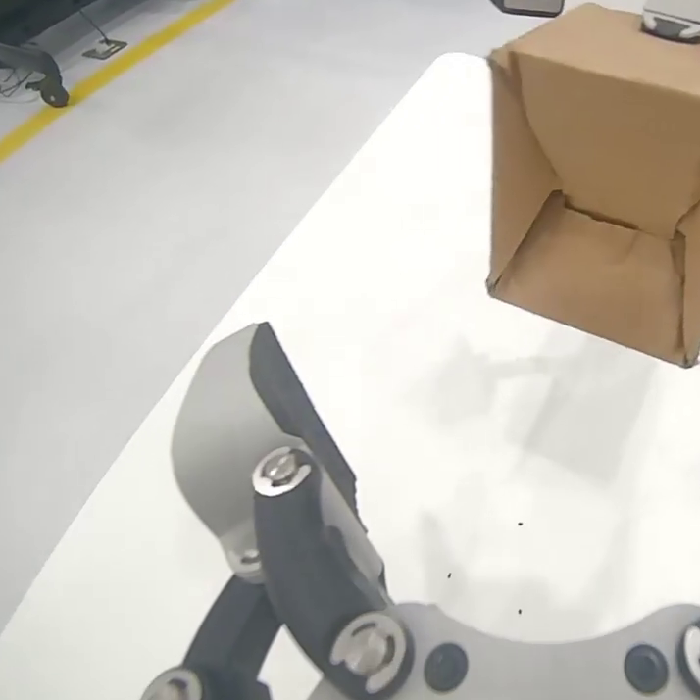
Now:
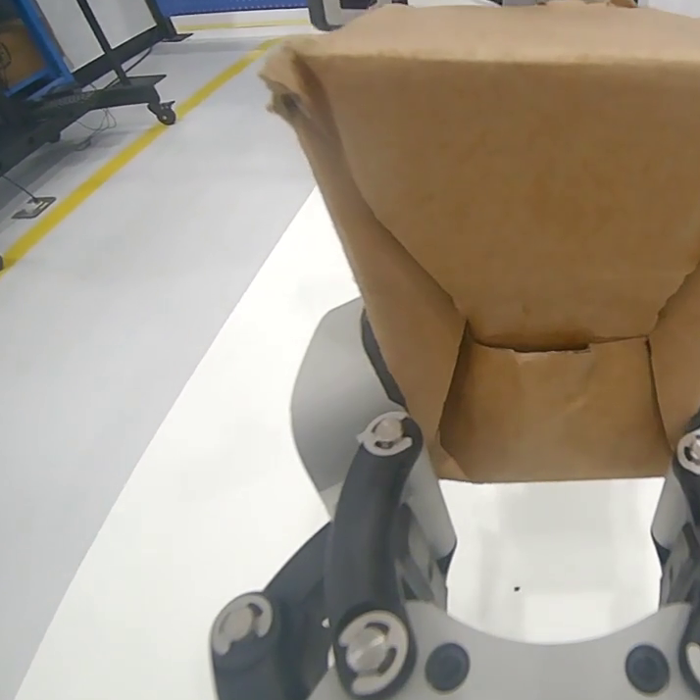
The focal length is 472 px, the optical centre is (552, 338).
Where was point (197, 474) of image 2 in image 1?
hidden
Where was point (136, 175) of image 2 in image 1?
[209, 36]
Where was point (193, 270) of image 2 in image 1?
[251, 146]
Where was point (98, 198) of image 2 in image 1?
[168, 52]
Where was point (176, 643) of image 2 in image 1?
hidden
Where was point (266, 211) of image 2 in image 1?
[330, 101]
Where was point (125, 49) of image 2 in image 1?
out of view
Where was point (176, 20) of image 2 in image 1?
out of view
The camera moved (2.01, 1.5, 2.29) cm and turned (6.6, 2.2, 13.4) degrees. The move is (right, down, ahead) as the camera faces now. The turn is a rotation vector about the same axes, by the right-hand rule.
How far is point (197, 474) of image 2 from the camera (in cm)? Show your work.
In image 1: hidden, so can't triangulate
Depth by eye: about 29.0 cm
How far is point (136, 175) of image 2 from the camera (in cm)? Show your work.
In image 1: (209, 36)
Lens distortion: too large to triangulate
Depth by eye: about 167.7 cm
